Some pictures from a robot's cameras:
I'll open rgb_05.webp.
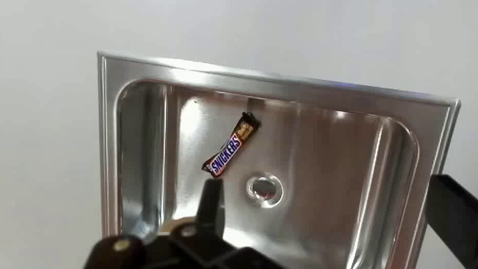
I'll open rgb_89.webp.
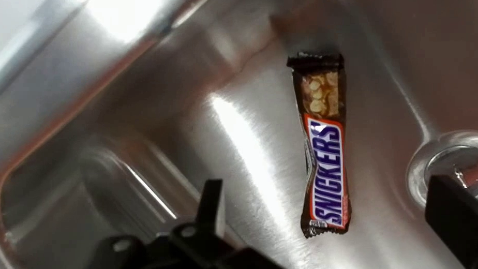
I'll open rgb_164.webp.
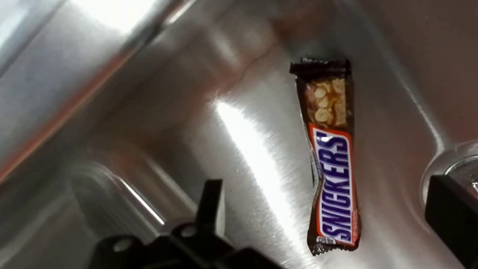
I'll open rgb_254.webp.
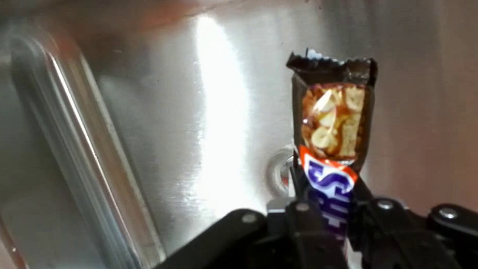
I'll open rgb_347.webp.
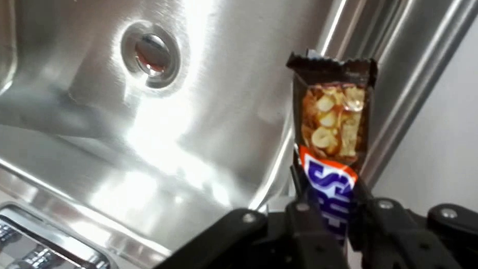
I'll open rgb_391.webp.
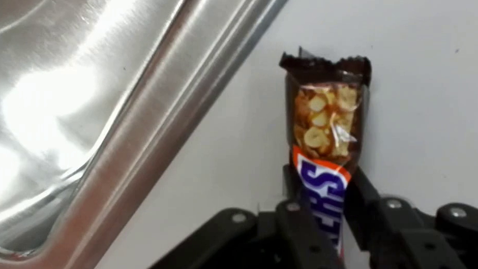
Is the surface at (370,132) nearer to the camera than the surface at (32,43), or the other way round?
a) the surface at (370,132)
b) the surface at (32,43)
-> a)
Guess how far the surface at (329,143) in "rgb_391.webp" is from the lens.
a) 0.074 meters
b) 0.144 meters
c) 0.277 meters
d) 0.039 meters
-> b)
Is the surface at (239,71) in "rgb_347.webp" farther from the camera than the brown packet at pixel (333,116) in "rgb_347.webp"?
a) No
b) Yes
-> b)
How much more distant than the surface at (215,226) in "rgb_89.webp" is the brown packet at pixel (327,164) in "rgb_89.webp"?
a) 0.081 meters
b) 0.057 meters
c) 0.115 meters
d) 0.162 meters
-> c)
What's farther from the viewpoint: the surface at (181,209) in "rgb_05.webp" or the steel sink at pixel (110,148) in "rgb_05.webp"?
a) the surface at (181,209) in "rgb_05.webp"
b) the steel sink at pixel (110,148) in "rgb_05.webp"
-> a)
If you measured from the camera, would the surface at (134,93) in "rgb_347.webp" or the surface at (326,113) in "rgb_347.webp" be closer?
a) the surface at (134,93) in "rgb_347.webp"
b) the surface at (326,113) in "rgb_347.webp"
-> b)
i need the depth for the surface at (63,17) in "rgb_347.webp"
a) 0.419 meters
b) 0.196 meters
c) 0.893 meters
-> a)
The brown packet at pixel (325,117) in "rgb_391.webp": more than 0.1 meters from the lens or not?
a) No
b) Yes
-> b)
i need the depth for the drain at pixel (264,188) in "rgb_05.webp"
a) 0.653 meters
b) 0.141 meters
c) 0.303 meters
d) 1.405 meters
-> a)
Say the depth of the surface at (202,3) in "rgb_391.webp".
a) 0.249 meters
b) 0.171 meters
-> b)
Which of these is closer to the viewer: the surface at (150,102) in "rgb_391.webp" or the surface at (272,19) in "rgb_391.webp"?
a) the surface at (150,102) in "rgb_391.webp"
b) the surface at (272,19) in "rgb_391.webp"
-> b)
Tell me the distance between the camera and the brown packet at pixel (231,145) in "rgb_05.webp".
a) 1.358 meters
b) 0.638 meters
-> b)
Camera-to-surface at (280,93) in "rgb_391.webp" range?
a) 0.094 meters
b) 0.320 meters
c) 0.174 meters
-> c)
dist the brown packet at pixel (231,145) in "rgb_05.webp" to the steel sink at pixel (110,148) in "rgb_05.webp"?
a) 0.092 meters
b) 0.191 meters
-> b)
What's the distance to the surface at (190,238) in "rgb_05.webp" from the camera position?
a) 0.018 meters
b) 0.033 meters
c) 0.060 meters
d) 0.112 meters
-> d)
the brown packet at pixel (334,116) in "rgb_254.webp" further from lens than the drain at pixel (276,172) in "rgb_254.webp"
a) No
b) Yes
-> a)
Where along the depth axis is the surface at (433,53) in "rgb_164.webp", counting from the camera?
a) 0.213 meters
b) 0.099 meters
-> a)
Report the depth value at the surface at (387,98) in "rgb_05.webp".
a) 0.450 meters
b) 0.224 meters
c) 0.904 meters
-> a)
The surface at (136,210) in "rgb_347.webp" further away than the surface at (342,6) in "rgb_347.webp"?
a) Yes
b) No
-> a)
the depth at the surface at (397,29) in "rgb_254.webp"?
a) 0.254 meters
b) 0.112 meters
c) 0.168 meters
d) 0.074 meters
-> a)
